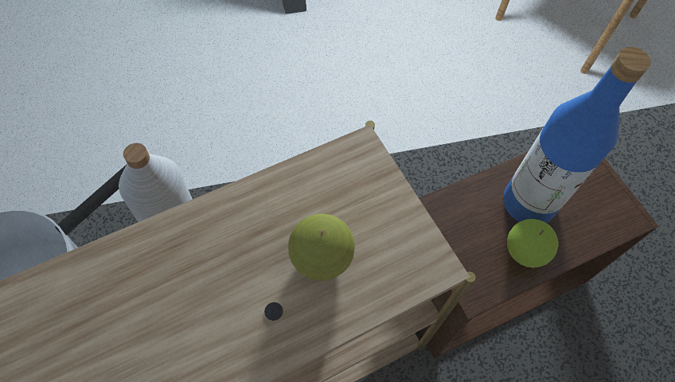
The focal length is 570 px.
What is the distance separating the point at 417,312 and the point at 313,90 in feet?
4.436

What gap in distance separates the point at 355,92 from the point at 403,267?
144.5 cm

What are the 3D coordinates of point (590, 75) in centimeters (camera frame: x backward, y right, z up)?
(-209.1, 93.0, 42.6)

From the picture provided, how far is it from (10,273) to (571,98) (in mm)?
1819

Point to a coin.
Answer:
(273, 311)

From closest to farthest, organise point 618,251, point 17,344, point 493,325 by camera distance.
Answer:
point 17,344 → point 618,251 → point 493,325

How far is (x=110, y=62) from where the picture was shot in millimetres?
2046

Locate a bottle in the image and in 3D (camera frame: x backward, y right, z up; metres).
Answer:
[573,142], at (-0.622, 0.258, 0.053)

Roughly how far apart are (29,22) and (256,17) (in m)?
0.842

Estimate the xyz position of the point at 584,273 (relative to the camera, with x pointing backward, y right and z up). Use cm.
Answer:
(-98.8, 43.0, -14.3)

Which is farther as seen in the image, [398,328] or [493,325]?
[493,325]

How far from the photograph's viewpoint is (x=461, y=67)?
2089mm

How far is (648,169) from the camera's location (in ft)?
3.678

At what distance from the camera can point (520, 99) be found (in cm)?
202.9

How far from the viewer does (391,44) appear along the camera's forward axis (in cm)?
213.1

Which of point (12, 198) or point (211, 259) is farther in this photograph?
point (12, 198)

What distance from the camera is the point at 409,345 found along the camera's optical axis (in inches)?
36.66

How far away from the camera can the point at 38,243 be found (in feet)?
3.289

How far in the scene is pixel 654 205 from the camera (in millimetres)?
1083
